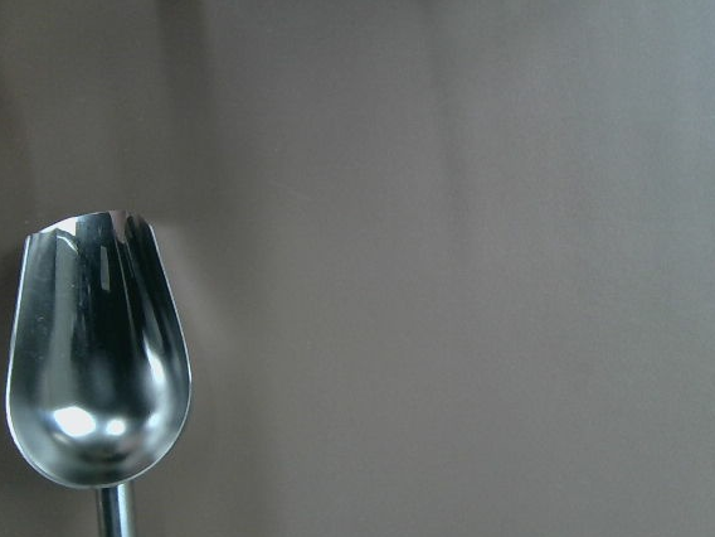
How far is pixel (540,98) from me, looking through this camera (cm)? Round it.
33
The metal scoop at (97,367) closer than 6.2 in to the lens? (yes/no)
No
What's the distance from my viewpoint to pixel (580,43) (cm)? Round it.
33
